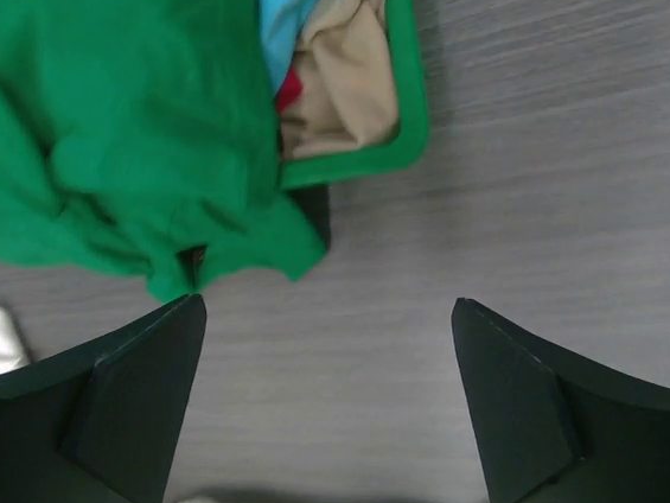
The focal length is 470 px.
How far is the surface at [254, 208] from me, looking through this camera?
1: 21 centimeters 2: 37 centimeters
1
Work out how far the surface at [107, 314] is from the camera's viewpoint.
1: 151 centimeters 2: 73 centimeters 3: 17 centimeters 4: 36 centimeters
4
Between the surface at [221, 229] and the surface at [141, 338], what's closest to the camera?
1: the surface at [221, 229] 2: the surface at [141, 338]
2
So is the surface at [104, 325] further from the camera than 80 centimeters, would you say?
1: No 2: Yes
1
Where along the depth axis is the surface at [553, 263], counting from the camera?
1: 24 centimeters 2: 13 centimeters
1
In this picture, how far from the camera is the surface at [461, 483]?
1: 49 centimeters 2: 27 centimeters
2
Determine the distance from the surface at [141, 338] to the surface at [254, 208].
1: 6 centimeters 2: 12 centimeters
2
